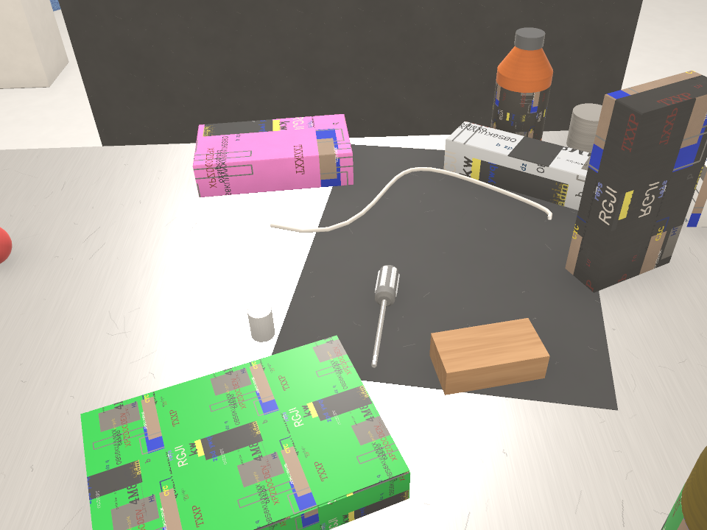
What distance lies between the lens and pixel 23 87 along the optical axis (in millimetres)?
2822

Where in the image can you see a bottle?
(523,86)

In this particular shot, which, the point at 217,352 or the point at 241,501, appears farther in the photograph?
the point at 217,352

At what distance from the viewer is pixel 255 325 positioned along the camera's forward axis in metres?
0.531

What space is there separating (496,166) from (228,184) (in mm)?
282

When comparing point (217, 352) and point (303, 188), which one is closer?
point (217, 352)

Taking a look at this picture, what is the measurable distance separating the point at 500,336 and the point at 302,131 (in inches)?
13.69

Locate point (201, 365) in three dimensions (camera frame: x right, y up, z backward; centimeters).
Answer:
(-12.0, -7.9, -52.5)

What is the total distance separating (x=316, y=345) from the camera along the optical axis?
49.6 centimetres

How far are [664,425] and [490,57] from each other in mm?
760

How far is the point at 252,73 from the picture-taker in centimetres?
108.9

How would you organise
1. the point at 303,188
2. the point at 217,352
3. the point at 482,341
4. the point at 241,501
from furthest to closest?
the point at 303,188, the point at 217,352, the point at 482,341, the point at 241,501

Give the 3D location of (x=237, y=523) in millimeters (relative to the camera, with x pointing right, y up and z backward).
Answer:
(-68, -151, -388)

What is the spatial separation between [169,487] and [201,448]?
0.104 feet

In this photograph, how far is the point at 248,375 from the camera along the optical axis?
47.5cm

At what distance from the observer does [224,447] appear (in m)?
0.428

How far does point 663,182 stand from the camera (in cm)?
52.8

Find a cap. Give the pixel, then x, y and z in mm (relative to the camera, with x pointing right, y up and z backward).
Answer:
(261,322), at (-73, -45, -528)

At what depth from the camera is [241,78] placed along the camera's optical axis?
1095 mm
